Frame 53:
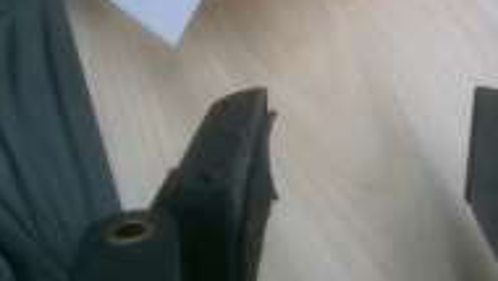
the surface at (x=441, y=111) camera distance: 139 mm.
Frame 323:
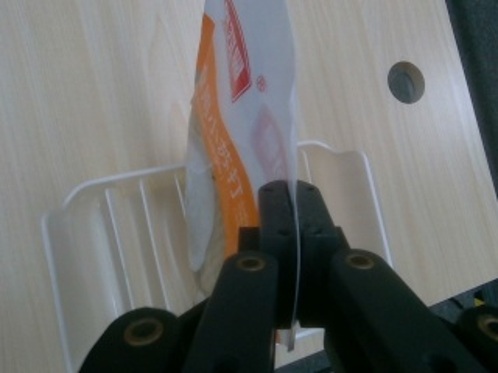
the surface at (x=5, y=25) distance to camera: 296 mm.
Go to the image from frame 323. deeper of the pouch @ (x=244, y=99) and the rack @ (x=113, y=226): The rack.
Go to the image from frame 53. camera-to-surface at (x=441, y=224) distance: 129 mm.
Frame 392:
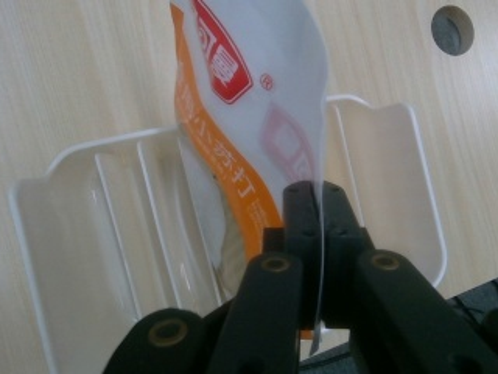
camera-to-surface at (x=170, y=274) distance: 274 mm.
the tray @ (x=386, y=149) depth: 242 mm.
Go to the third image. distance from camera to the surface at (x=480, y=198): 311 mm.
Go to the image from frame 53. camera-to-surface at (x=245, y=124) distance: 90 mm.
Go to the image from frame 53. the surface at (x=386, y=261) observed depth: 130 mm.
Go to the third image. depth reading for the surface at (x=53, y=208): 213 mm.
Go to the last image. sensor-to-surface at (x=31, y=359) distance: 261 mm.
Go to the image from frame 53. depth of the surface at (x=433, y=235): 129 mm.
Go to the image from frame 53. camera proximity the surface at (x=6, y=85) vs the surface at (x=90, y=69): The surface at (x=90, y=69).
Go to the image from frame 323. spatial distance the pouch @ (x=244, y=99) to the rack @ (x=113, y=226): 228 mm.
